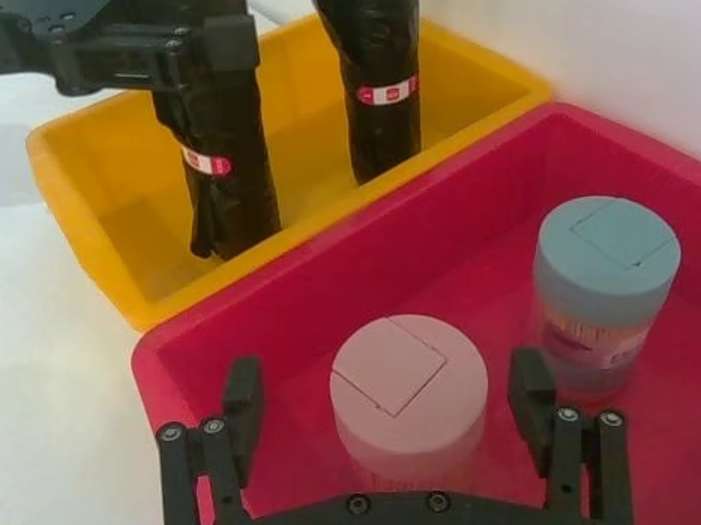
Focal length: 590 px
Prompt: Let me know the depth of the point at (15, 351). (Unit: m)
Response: 0.319 m

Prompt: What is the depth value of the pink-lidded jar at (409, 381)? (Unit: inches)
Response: 7.3 in

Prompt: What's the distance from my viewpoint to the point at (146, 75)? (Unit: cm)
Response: 21.9 cm

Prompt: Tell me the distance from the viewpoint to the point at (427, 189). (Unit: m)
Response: 0.268 m

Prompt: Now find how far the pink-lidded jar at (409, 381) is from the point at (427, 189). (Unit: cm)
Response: 10.9 cm

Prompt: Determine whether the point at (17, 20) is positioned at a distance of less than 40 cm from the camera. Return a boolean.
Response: True

